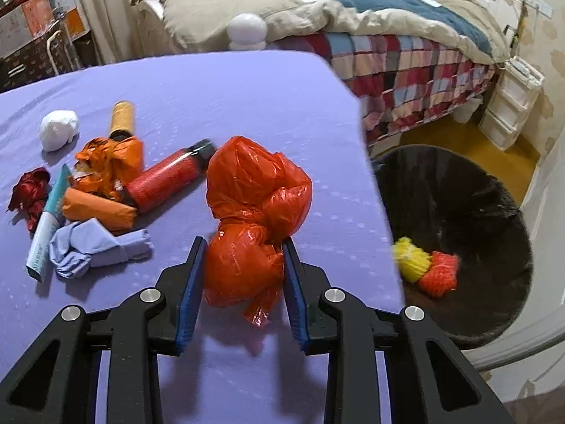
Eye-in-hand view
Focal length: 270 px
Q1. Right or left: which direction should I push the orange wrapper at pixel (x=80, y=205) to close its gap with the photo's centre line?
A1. Right

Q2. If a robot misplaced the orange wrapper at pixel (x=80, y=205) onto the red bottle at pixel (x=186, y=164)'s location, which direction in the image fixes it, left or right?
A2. Left

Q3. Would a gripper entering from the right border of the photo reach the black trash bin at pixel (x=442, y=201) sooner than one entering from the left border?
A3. Yes

